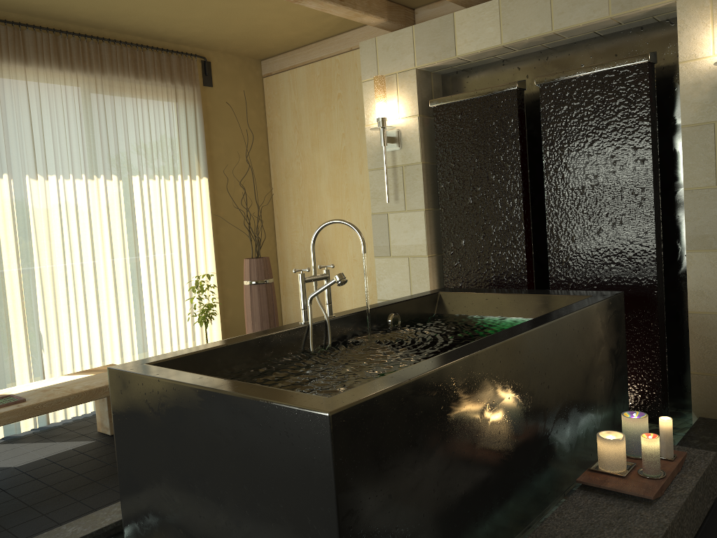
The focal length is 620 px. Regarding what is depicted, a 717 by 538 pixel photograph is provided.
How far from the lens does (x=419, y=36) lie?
401cm

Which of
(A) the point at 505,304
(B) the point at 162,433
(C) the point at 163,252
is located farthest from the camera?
(C) the point at 163,252

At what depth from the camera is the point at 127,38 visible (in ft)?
14.8

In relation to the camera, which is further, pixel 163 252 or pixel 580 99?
pixel 163 252

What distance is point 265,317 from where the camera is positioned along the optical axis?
14.6ft

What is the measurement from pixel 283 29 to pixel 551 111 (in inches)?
86.4

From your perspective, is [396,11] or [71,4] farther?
[396,11]

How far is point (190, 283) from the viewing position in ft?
15.9

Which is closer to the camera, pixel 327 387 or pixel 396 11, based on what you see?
pixel 327 387

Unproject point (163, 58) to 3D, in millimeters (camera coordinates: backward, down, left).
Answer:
(-4700, -1521, 1476)

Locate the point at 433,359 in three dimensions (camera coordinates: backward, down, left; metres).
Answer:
(-1.94, 0.31, -0.23)

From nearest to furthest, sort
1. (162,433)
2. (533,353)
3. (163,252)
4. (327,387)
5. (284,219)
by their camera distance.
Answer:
(162,433)
(327,387)
(533,353)
(163,252)
(284,219)

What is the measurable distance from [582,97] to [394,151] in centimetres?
130

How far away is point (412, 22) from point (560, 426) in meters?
3.05

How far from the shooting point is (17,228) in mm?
3907

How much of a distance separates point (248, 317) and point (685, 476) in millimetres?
3008

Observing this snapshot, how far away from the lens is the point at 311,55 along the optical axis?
507cm

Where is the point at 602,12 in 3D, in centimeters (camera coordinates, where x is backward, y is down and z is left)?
(-326, -130, -128)

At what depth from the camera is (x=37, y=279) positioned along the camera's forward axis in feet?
13.1

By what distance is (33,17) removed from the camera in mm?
4026

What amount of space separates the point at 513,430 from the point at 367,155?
8.61 ft

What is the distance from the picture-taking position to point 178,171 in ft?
15.8

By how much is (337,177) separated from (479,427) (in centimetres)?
331
